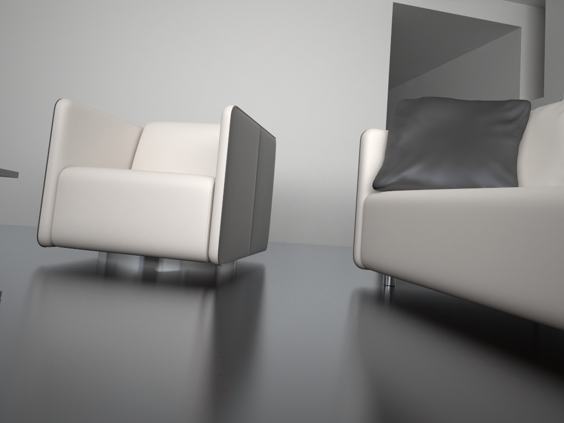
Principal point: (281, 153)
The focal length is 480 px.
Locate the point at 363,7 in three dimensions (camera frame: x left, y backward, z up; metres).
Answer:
(-0.74, -4.43, 1.33)

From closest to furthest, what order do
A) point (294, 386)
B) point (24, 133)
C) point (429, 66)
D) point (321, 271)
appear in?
point (294, 386) → point (321, 271) → point (24, 133) → point (429, 66)

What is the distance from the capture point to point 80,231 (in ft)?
6.16

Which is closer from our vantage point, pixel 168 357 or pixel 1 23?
pixel 168 357

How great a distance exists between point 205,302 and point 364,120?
3200mm

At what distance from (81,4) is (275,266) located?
109 inches

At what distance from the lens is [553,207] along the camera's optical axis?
1.10m

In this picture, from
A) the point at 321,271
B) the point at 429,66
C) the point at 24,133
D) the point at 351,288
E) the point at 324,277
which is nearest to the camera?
the point at 351,288

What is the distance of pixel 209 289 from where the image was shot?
1.56 m

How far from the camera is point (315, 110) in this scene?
422cm

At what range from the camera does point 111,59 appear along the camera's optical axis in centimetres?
385

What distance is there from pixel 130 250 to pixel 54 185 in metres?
0.42

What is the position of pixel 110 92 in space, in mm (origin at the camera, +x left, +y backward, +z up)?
(1348, -3823, 481)

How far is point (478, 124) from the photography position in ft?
6.36

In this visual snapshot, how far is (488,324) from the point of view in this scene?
53.7 inches

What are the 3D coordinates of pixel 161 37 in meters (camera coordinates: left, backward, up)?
(0.98, -3.96, 0.95)

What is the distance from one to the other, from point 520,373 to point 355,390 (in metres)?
0.38

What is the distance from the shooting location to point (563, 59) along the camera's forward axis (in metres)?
4.27

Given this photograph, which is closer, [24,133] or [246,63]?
[24,133]

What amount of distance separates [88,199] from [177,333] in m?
1.04

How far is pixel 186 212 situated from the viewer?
1809mm

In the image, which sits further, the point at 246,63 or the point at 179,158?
the point at 246,63

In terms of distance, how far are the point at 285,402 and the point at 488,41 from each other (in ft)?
17.5
